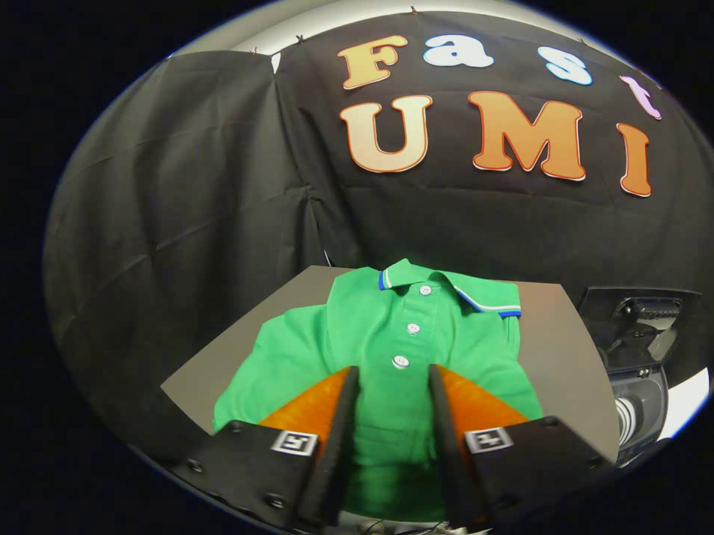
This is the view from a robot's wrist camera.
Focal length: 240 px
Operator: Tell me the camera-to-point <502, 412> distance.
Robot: About 2.9 inches
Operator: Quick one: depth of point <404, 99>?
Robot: About 25.2 inches
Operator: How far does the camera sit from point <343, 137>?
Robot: About 32.6 inches
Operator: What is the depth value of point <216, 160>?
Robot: About 26.6 inches
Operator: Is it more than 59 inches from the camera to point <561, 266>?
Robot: Nope
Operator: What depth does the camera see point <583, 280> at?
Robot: About 23.9 inches
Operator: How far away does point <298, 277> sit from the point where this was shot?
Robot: About 14.9 inches
